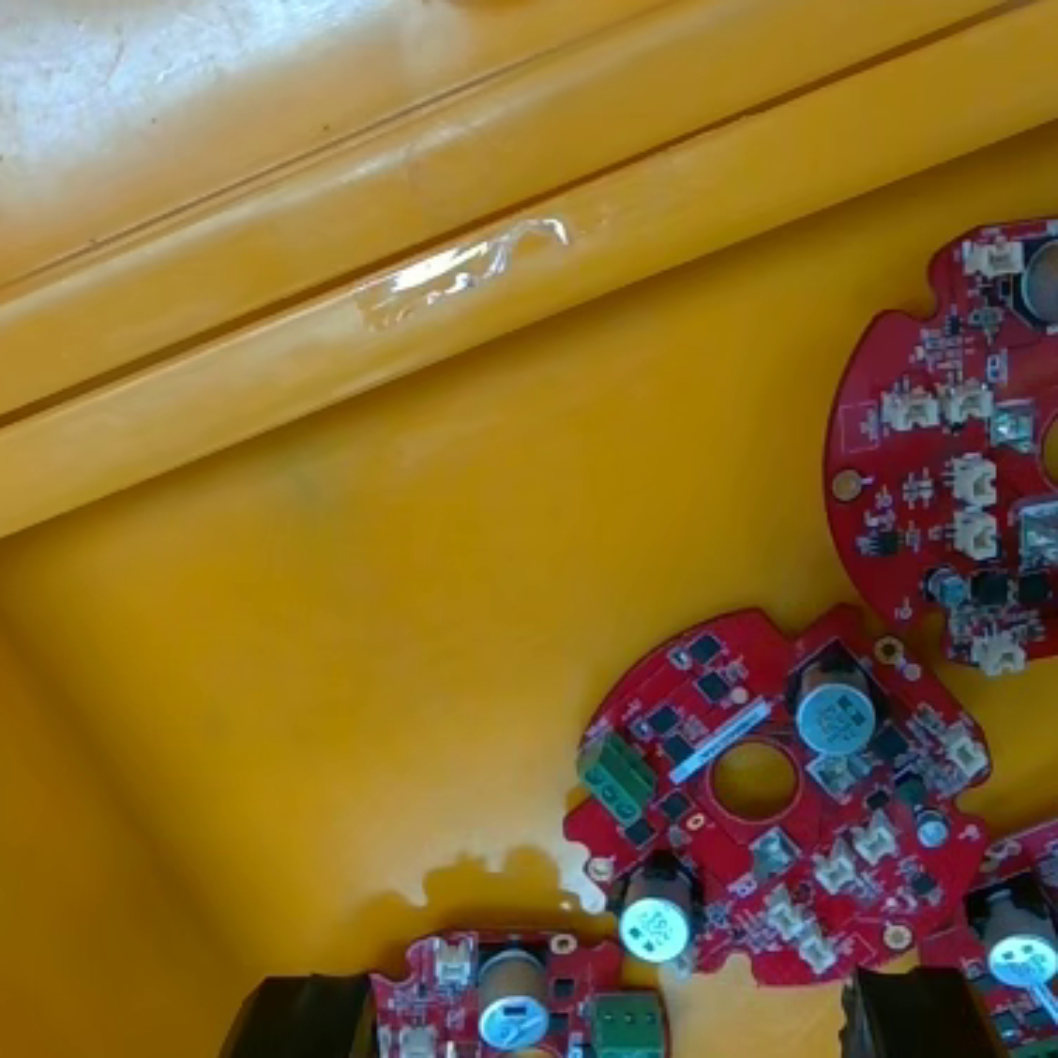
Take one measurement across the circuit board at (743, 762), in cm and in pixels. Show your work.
Actual size: about 9.1 cm
Edge pixels: (641, 661), (916, 935)
Size in the image = sqrt((916 - 641)^2 + (935 - 661)^2) = 388 px
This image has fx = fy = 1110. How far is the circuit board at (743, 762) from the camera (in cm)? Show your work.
Depth = focal length * actual size / size in the image = 1110 * 9.1 / 388 = 26.0 cm
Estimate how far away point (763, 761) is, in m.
0.25
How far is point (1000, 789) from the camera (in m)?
0.26
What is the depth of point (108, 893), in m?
0.25
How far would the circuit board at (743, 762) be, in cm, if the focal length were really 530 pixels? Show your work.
Depth = focal length * actual size / size in the image = 530 * 9.1 / 388 = 12.4 cm
